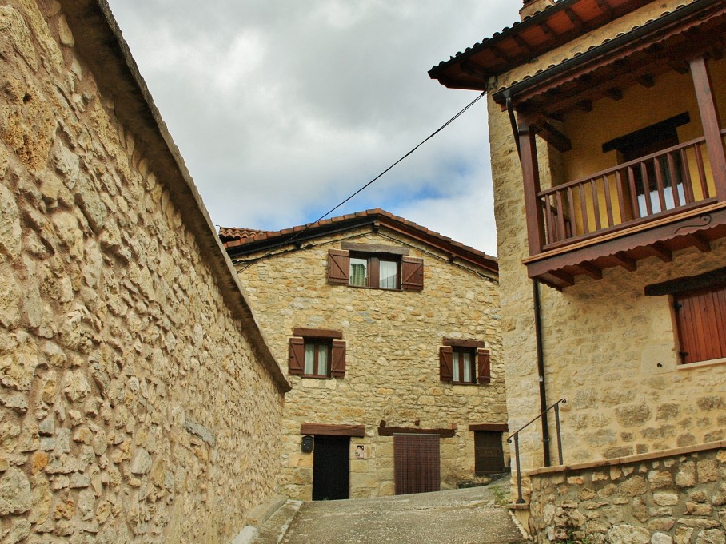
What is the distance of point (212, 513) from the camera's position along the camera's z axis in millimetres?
5689

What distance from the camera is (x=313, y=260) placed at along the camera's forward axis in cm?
1539

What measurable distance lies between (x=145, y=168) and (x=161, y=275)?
68 cm

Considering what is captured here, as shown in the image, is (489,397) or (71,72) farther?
(489,397)

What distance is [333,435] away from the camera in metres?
14.1

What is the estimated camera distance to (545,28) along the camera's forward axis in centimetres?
972

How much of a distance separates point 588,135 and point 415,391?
24.6ft

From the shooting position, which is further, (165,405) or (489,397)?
(489,397)

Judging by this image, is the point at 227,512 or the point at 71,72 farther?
the point at 227,512

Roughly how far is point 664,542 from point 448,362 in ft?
30.1

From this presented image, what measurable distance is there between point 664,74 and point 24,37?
805cm

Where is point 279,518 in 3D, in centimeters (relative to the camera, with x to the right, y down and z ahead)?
(-107, 315, 870)

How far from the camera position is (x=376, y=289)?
15492 mm

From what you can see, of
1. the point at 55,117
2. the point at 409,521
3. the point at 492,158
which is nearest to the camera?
the point at 55,117

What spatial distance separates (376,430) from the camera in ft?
47.1

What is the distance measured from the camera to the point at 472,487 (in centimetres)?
1333

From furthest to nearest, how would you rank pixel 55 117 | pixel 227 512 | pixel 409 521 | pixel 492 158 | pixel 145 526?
pixel 492 158 → pixel 409 521 → pixel 227 512 → pixel 145 526 → pixel 55 117

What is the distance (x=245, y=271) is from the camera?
14.9m

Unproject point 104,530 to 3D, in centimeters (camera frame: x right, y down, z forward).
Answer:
(-124, 124, 328)

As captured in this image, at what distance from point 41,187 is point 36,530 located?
1.31 meters

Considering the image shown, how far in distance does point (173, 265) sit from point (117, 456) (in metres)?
1.42

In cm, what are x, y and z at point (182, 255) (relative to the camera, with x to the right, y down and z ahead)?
(-124, -12, 470)

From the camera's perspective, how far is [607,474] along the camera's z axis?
6.65 m
